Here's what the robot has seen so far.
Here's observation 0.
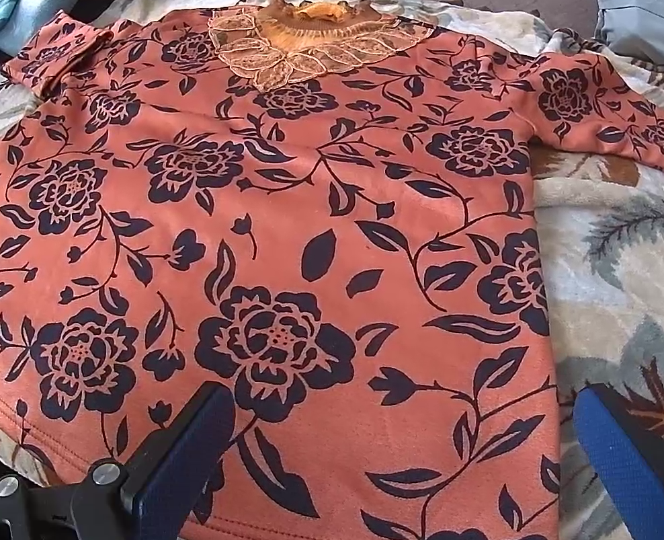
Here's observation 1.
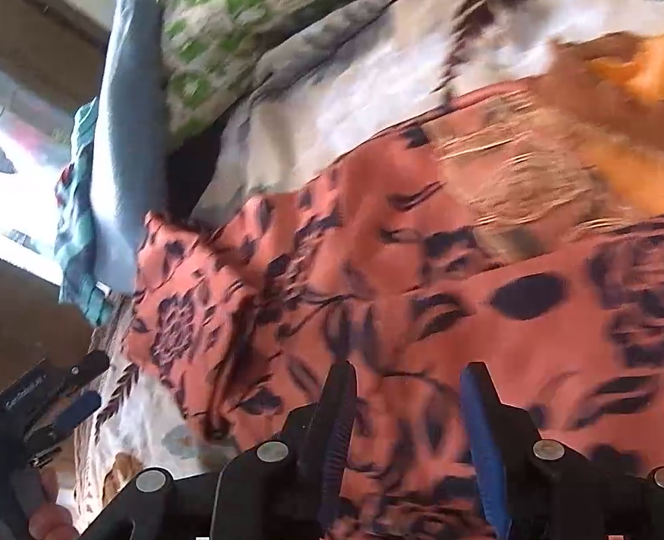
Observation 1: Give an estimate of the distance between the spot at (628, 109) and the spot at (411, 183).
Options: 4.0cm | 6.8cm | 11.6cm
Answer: 11.6cm
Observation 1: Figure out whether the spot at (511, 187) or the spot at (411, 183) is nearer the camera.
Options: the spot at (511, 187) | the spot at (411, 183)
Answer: the spot at (511, 187)
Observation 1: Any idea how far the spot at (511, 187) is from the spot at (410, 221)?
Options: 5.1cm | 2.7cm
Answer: 5.1cm
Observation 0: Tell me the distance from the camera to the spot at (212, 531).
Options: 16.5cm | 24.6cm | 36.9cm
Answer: 16.5cm
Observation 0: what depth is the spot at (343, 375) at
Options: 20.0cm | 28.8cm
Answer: 20.0cm
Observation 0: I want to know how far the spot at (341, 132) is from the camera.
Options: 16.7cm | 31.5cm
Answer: 31.5cm
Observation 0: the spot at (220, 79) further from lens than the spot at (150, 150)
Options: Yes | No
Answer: Yes
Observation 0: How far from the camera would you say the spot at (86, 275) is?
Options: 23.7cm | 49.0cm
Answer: 23.7cm
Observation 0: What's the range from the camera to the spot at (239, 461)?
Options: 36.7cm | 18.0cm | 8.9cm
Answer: 18.0cm
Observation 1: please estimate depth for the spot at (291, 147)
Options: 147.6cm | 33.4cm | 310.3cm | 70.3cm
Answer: 33.4cm
